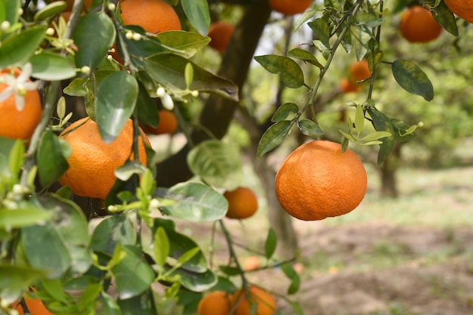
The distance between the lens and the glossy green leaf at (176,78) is 0.620 m.
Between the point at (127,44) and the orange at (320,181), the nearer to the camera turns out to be the point at (127,44).
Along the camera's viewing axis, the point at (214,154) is 0.781 m out.
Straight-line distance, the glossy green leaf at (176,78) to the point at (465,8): 0.276 m.
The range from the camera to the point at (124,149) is 0.648 m.
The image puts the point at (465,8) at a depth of 0.725 m.
